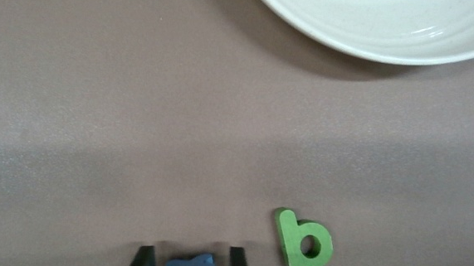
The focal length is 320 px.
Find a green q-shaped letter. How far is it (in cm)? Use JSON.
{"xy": [292, 232], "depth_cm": 16.1}
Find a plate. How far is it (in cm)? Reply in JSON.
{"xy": [397, 8], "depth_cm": 16.8}
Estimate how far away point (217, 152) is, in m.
0.166
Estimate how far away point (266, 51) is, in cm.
16.7
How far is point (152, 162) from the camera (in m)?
0.164
